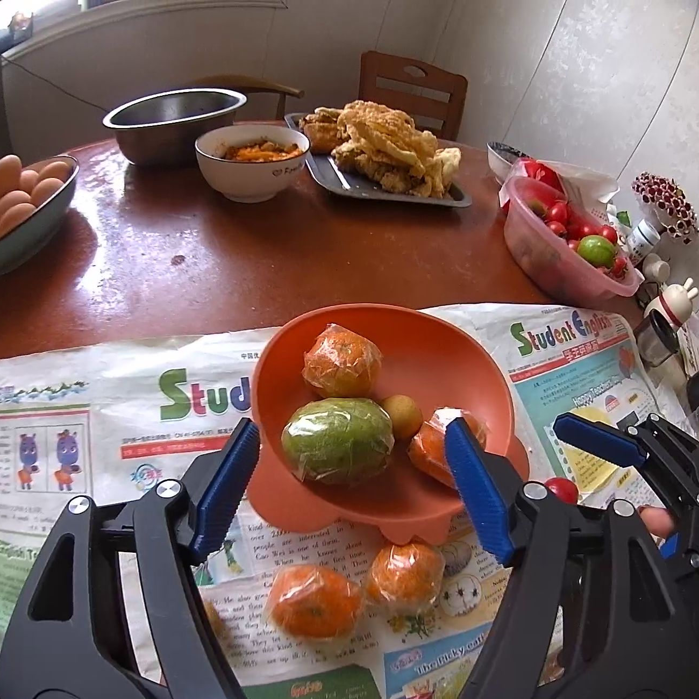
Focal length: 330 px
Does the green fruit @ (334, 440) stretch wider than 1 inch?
yes
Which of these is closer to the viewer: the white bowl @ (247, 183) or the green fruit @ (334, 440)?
the green fruit
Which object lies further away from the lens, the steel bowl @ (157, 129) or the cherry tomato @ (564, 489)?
the steel bowl
